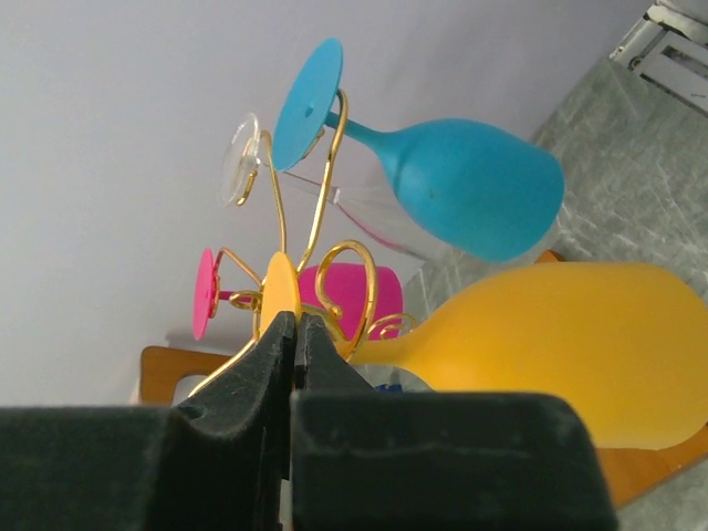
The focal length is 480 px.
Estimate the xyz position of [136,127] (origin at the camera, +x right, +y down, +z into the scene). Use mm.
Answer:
(-210, -133, 447)

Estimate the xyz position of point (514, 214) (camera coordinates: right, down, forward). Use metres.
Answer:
(0.098, -0.031, 0.300)

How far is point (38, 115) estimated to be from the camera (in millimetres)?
417

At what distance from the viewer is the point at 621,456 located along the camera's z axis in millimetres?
397

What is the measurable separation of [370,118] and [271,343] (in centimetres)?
42.9

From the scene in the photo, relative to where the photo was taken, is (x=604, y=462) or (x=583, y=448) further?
(x=604, y=462)

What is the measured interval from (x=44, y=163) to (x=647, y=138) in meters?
0.57

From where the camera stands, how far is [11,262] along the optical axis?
515mm

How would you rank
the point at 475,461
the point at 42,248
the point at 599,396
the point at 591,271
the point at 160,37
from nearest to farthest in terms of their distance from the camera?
the point at 475,461 → the point at 599,396 → the point at 591,271 → the point at 160,37 → the point at 42,248

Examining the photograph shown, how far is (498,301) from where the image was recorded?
0.636 ft

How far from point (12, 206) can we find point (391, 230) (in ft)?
1.41

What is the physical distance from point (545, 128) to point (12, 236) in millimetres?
603

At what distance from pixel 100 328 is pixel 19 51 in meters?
0.36

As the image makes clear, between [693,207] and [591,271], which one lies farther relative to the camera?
[693,207]

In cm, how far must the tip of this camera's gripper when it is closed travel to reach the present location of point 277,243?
45.3

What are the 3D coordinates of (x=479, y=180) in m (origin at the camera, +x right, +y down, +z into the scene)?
(0.073, -0.050, 0.289)

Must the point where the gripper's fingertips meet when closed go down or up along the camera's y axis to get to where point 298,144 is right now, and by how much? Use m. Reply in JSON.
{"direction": "up", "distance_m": 0.083}

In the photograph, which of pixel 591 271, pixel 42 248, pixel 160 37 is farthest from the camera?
pixel 42 248

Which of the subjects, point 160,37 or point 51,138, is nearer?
point 160,37

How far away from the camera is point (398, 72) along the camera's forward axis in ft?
1.56

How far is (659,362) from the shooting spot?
0.615ft

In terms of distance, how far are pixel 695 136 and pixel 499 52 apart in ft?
0.62

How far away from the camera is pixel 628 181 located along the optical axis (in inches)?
18.19

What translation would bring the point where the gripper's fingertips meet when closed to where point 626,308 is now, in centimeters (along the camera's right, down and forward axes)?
(12.1, -0.2, 4.3)

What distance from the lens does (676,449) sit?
14.43 inches

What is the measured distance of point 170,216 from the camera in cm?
52.5

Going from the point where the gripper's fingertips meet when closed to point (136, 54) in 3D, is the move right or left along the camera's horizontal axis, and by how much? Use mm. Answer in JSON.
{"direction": "left", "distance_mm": 174}
